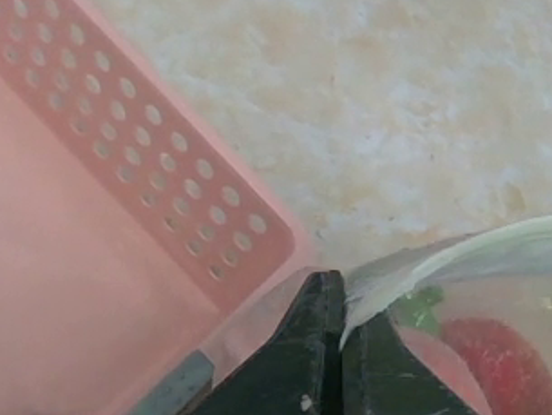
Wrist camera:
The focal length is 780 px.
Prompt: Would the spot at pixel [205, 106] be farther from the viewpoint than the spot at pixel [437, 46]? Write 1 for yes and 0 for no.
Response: 0

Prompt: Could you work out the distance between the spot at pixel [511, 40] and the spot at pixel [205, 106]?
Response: Close to 24.1 cm.

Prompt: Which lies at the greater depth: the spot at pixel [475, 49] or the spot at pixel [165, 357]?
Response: The spot at pixel [475, 49] is further.

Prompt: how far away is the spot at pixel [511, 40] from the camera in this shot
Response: Maybe 53.0 cm.

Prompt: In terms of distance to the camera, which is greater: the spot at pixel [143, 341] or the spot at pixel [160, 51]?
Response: Farther: the spot at pixel [160, 51]

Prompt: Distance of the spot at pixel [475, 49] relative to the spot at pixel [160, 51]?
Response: Around 21.7 cm, point to point.

